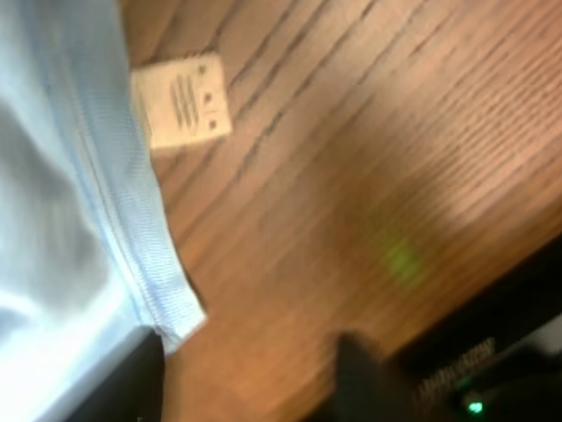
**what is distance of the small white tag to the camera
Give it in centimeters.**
14.3 cm.

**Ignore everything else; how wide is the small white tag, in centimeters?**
2.4 cm.

